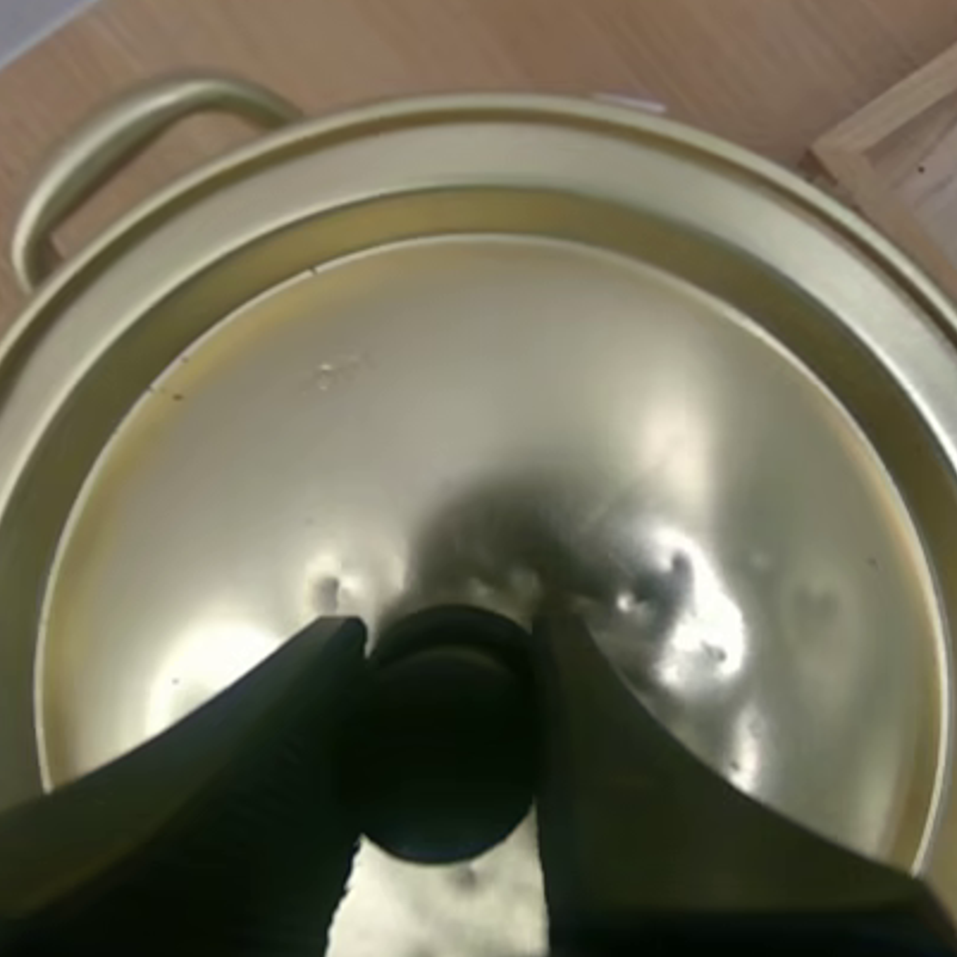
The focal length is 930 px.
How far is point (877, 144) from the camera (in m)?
0.198
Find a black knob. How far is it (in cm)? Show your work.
Pixel: (442, 755)
Edge pixels: (437, 607), (437, 862)
Apparent size = 862 - 607 = 255 px
Physical size ≈ 3.2 cm
Distance = focal length × physical size / apparent size = 930 × 3.2 / 255 = 11.7 cm
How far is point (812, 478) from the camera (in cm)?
13.7
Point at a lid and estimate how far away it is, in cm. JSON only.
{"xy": [724, 492], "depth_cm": 13.8}
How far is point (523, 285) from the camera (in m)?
0.141
